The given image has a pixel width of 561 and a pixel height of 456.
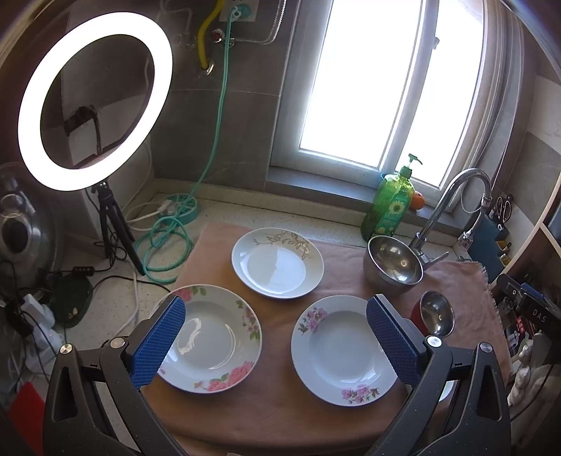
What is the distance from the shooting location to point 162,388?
0.22 metres

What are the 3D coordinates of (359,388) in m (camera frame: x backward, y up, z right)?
(-0.247, -0.237, 0.126)

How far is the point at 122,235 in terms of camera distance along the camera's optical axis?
0.33 m

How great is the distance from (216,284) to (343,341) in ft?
0.81

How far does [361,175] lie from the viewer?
2.211ft

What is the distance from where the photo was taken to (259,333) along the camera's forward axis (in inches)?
11.43

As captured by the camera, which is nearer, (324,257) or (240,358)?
(240,358)

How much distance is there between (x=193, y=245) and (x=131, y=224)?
196 mm

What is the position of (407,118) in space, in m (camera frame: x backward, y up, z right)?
(-0.528, 0.367, 0.420)

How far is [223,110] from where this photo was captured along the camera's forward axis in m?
0.47

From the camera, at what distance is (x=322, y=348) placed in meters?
0.31

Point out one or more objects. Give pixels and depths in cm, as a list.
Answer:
- gold-leaf plate [277,261]: 44.0 cm

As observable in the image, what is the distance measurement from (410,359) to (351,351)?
0.30 m

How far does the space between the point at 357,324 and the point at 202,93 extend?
622 mm

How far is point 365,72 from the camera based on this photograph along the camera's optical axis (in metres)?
0.48

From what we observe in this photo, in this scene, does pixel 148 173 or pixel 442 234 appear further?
pixel 442 234

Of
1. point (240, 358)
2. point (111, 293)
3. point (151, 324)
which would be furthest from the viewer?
point (111, 293)

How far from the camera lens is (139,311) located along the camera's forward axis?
32.7 cm
